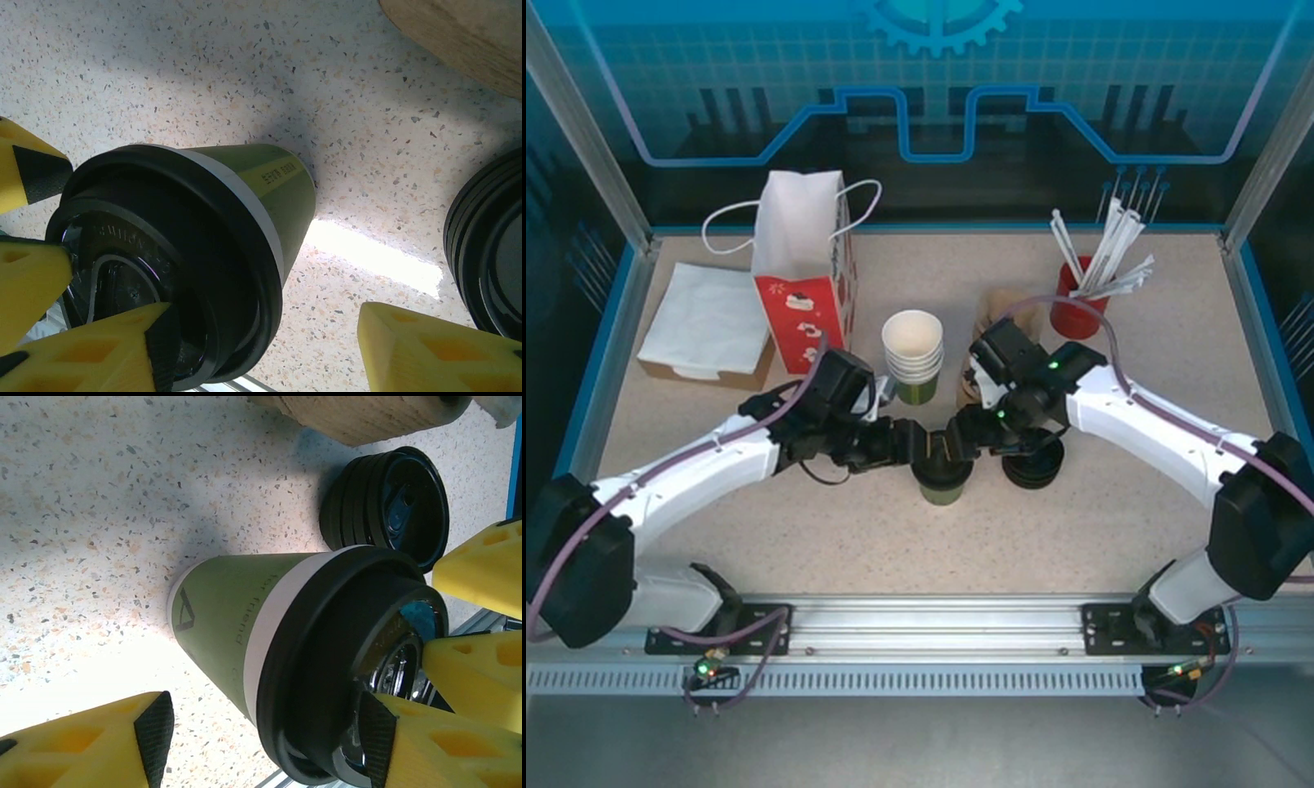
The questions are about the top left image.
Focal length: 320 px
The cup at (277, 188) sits 132 mm from the camera.
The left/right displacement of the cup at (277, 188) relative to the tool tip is 5 mm to the right.
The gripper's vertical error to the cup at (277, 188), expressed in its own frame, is 18 mm up.
